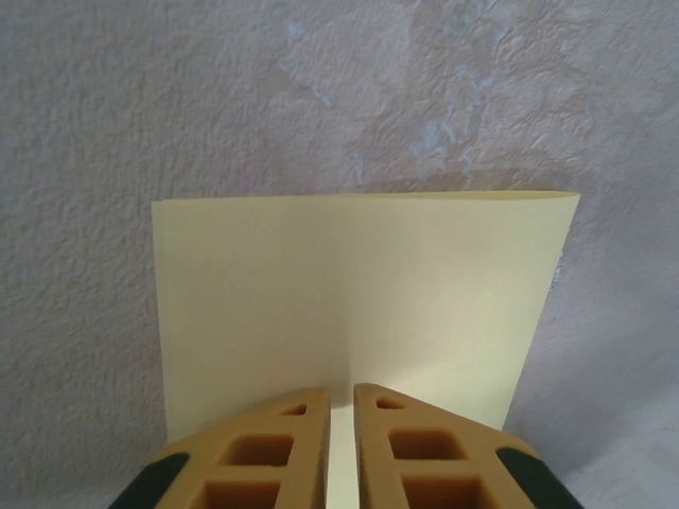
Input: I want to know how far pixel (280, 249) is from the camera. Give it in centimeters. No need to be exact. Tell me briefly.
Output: Looking through the camera, pixel (280, 249) is about 7 cm away.
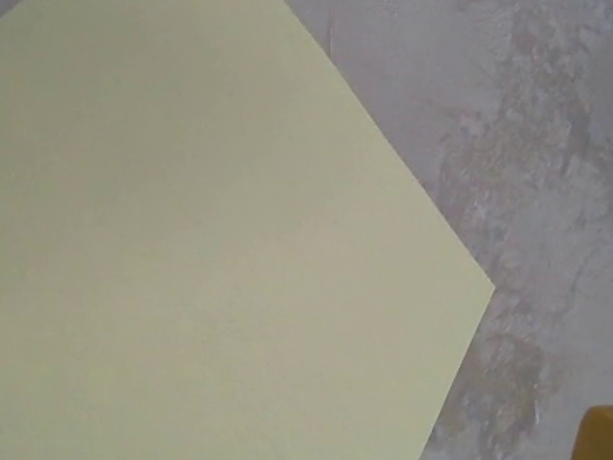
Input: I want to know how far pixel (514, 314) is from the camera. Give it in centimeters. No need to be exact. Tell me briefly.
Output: Looking through the camera, pixel (514, 314) is about 28 cm away.
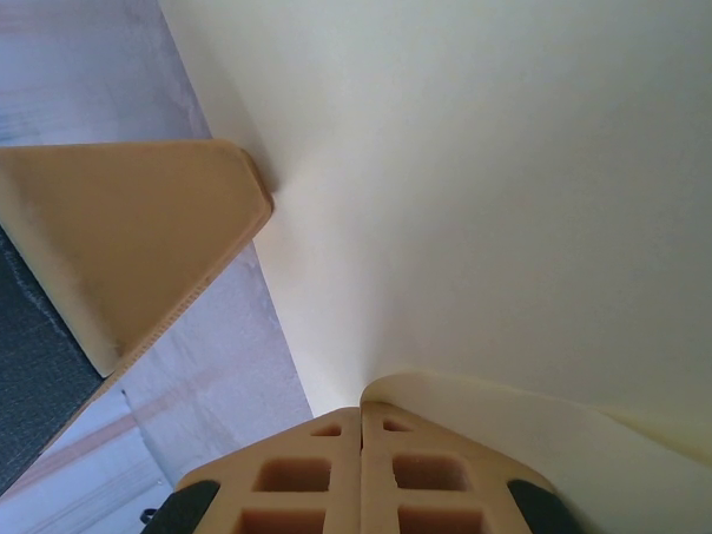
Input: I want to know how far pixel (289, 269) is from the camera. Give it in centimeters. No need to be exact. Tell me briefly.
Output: Looking through the camera, pixel (289, 269) is about 10 cm away.
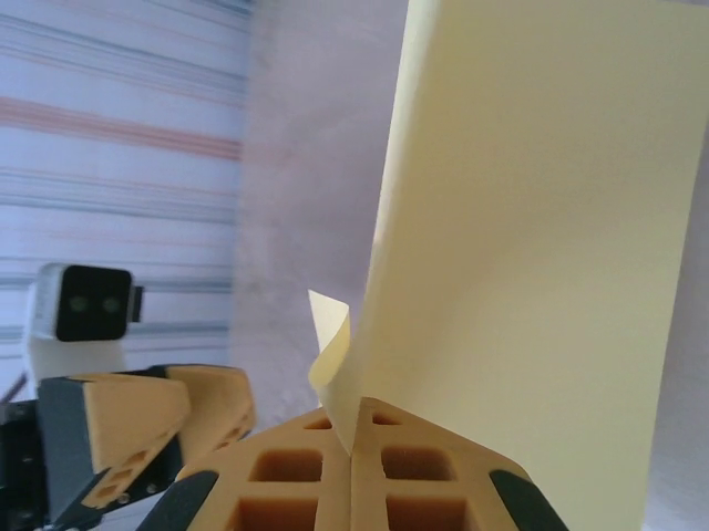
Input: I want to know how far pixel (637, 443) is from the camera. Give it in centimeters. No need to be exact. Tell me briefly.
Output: Looking through the camera, pixel (637, 443) is about 17 cm away.
